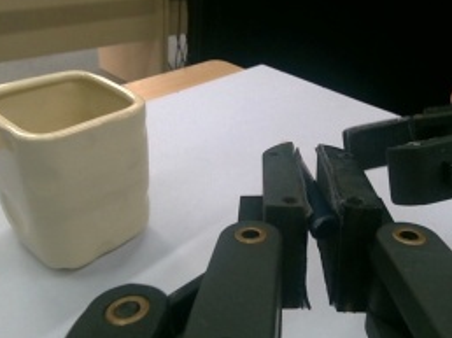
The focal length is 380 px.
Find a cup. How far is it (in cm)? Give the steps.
Position in the image: (60, 119)
Edge pixels: (48, 74), (98, 257)
Span in pixels = √((98 − 48)² + (257 − 74)²) = 190 px
Physical span ≈ 13.0 cm
Distance = focal length × physical span / span in pixels = 380 × 13.0 / 190 = 26.0 cm
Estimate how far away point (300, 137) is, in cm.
46.4
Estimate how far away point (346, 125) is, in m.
0.51
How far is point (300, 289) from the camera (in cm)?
8.6
